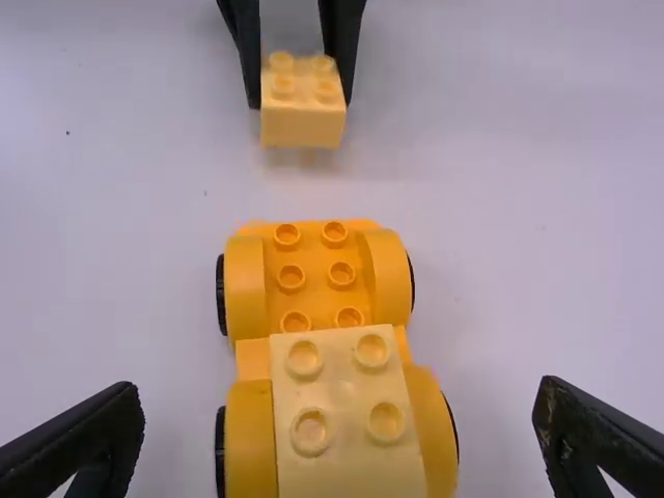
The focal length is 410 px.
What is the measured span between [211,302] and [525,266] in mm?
126

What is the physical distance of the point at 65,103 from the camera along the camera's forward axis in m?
0.188

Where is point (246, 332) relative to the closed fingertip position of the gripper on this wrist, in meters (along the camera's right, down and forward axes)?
(-0.026, -0.012, 0.022)

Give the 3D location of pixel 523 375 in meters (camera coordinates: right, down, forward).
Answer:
(0.067, 0.043, 0.143)

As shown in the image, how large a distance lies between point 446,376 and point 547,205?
0.333ft

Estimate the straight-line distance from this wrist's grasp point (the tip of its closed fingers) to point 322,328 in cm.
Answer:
2.9

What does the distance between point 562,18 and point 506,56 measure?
83 mm

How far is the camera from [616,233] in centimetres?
18.5

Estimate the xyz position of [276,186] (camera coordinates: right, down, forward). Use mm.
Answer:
(-25, -29, 176)

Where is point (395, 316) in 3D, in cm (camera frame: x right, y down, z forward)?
(1.9, 1.9, 12.5)

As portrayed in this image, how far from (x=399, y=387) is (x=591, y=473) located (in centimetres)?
4.1

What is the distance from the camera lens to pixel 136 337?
0.440ft

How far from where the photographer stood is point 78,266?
145mm

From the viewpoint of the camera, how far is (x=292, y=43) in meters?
0.234

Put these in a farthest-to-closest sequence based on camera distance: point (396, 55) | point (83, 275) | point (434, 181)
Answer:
1. point (396, 55)
2. point (434, 181)
3. point (83, 275)

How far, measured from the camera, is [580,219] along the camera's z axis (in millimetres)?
187

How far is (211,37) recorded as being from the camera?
0.229m

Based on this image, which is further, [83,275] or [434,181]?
[434,181]

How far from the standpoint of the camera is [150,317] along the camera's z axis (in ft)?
0.454

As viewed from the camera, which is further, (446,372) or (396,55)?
(396,55)

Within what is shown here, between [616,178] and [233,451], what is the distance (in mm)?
218

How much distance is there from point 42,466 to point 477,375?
124mm

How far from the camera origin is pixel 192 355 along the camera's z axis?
0.133 metres

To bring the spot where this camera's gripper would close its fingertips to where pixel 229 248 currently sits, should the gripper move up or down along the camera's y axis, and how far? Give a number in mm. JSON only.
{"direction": "up", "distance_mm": 36}

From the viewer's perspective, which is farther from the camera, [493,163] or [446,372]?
[493,163]

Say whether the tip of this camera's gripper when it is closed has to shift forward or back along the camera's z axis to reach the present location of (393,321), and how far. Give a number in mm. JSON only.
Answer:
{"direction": "forward", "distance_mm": 30}

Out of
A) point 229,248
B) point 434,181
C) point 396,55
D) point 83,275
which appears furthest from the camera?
point 396,55
